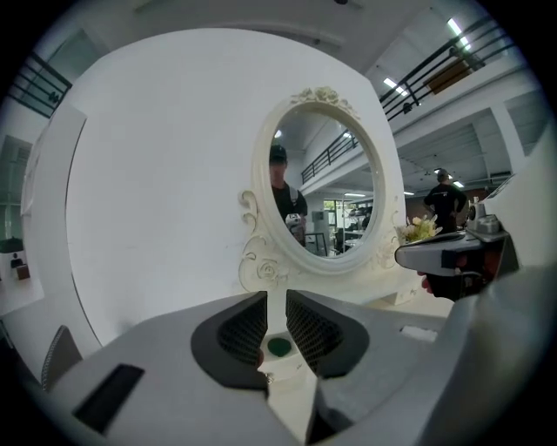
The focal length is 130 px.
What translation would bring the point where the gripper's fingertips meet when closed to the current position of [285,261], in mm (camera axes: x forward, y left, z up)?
(268, -15, -60)

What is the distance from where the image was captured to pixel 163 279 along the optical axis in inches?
12.88

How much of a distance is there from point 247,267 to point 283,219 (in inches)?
6.78

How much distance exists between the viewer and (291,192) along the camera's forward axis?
0.39 m

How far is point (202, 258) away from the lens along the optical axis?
13.50 inches

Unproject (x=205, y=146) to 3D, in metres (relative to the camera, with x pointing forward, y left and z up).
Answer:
(0.333, 0.216, 0.230)

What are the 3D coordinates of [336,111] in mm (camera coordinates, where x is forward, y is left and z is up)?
(408, -234, 448)

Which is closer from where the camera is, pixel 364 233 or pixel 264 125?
pixel 264 125

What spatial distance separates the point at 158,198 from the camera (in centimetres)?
32.0

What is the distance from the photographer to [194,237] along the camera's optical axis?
339 millimetres

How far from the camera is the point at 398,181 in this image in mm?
450

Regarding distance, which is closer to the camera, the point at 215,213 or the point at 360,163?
the point at 215,213

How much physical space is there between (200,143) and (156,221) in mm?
278

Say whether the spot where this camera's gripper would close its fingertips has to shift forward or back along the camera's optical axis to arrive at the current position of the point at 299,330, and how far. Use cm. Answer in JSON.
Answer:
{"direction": "back", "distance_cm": 2.9}

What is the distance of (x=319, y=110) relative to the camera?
40.5 centimetres

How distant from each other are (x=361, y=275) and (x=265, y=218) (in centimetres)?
41.4

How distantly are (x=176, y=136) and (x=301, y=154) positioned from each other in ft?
1.39

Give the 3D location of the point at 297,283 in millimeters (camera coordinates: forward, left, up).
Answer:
(386, -60, -188)

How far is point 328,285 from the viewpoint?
0.40 meters

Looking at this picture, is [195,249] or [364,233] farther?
[364,233]

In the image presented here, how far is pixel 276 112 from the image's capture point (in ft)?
1.16

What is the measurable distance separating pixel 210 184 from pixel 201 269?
24.9 cm

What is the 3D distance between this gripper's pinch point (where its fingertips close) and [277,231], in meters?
0.26

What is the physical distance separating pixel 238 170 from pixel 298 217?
22.1 cm

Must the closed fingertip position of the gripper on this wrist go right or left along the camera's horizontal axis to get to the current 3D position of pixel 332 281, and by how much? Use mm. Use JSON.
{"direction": "right", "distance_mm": 178}
